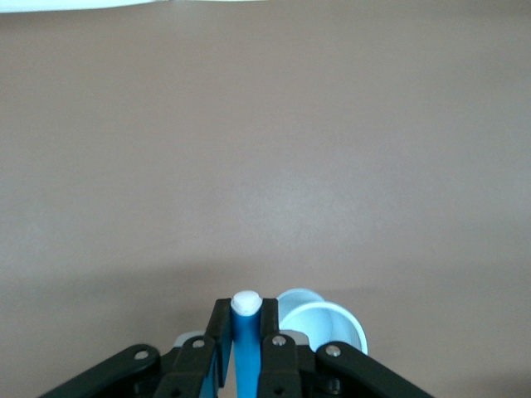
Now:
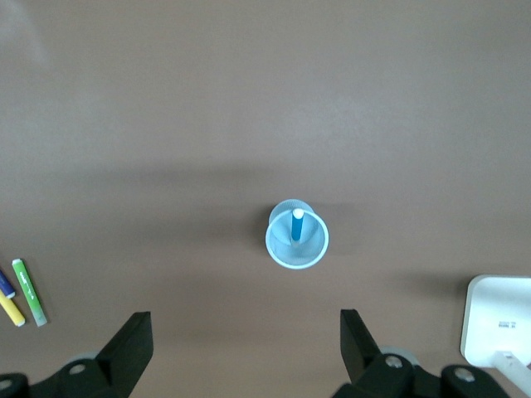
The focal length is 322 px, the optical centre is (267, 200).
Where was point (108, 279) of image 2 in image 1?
out of view
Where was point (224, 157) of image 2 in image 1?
[193, 243]
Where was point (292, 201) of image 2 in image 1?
[298, 292]
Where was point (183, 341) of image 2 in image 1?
out of view
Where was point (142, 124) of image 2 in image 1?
[75, 210]
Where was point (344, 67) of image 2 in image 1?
[336, 116]
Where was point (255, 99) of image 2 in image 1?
[230, 162]
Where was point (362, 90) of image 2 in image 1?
[362, 140]
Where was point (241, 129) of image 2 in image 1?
[215, 203]
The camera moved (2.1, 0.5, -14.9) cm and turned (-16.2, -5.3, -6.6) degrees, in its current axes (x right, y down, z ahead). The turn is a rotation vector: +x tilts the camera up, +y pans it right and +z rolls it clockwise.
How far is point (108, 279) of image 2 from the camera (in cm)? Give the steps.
Same point in image 1: out of view, so can't triangulate
Depth by eye ≈ 59.0 cm
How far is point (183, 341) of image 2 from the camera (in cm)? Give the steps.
Same point in image 1: out of view, so can't triangulate
Depth by eye ≈ 60.5 cm
